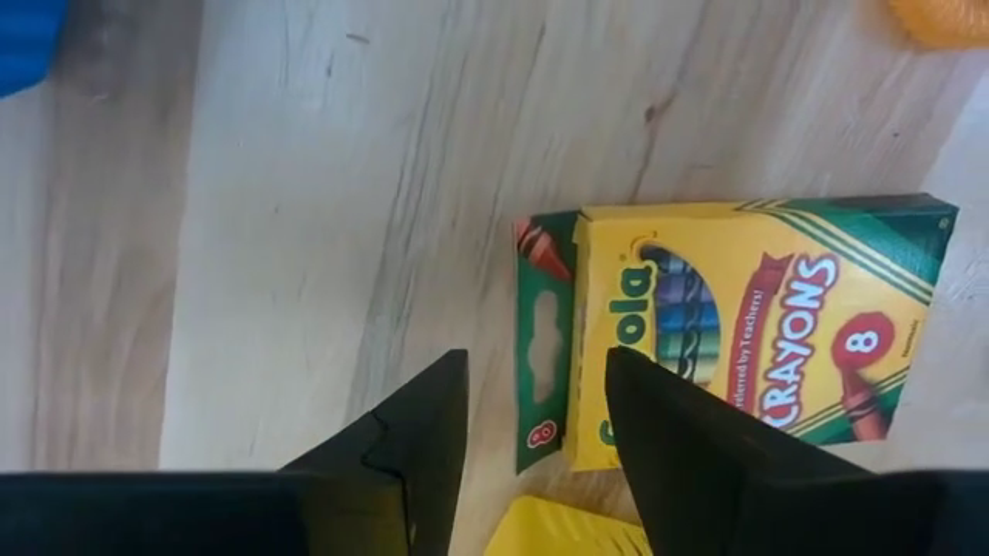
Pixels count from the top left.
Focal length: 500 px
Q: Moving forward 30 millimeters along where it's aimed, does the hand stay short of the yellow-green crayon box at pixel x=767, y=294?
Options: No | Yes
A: No
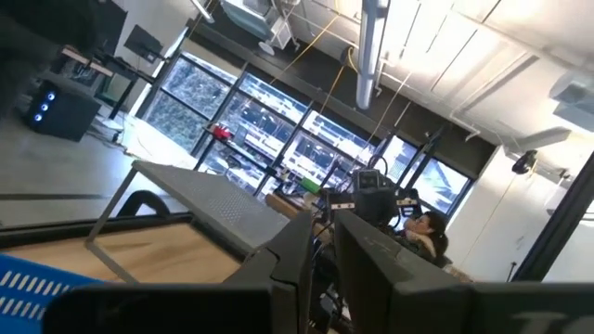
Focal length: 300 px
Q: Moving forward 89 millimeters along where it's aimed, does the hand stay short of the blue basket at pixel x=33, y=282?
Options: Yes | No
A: Yes
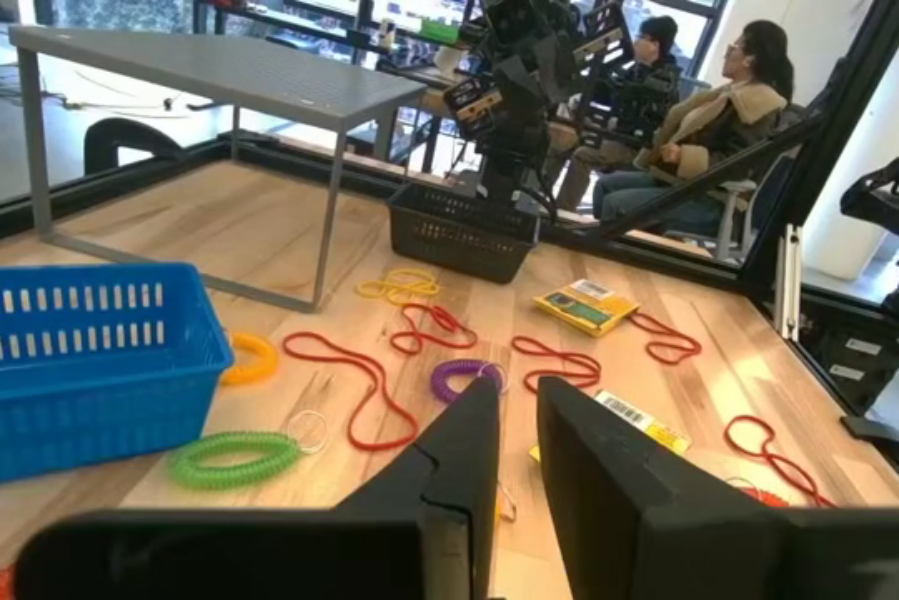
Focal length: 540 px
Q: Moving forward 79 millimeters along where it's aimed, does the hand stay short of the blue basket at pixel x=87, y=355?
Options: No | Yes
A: Yes
